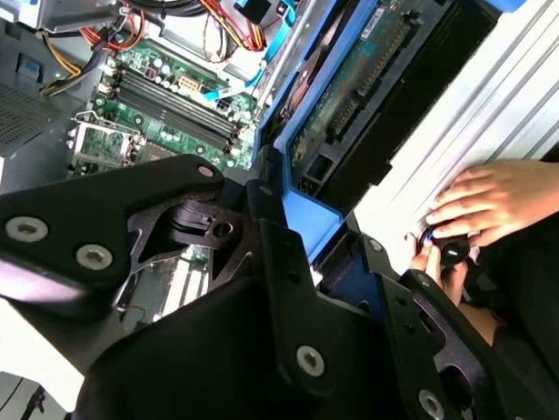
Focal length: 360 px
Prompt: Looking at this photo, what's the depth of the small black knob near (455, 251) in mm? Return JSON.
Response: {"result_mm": 475}

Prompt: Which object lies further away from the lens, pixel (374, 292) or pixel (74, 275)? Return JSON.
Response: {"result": "pixel (374, 292)"}

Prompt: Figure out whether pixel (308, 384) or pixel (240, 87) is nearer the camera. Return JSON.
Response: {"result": "pixel (308, 384)"}

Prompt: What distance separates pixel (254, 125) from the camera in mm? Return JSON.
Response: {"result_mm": 410}

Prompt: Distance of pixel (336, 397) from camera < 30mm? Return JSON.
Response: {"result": false}

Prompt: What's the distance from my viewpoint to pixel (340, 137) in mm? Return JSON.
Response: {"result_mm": 131}

